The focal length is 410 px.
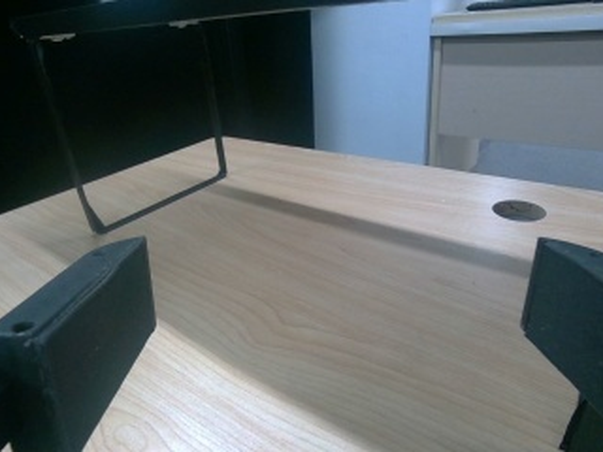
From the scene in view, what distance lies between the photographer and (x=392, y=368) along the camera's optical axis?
311 mm

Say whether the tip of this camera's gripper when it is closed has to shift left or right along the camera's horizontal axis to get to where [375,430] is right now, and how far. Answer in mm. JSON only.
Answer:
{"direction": "right", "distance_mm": 40}

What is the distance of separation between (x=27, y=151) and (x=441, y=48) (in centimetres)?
143.4

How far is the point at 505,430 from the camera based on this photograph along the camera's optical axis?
258 mm

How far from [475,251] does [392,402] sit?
23.3 cm

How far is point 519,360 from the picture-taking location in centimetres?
30.8

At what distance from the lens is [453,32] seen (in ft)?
4.959

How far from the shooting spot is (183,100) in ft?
4.286

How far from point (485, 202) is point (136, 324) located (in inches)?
22.07

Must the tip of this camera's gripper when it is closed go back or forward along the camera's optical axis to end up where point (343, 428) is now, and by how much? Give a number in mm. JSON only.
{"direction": "forward", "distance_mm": 156}

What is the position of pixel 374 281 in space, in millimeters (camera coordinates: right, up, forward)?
(74, -56, 416)

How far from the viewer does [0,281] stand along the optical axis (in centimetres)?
47.2

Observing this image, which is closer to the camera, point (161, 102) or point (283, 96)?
point (161, 102)

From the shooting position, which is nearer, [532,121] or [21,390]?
[21,390]

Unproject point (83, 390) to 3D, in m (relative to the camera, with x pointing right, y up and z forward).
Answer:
(-0.037, -0.028, 0.069)

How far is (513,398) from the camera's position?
0.280 metres

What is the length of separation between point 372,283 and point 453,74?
1441 millimetres

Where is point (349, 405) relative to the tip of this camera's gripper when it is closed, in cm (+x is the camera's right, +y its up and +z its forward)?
(2.5, -11.9, 17.2)

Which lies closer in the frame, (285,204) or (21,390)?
(21,390)

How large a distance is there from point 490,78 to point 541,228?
4.067ft

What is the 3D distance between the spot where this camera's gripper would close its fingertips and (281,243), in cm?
39.1

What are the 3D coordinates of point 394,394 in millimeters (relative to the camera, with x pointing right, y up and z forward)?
(66, -120, 290)

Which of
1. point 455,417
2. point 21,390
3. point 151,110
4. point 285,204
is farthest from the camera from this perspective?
point 151,110

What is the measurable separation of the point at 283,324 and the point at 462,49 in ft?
4.976

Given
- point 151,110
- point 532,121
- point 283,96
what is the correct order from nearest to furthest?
point 151,110, point 532,121, point 283,96

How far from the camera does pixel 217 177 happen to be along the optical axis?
0.733m

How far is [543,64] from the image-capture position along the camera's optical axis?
1401mm
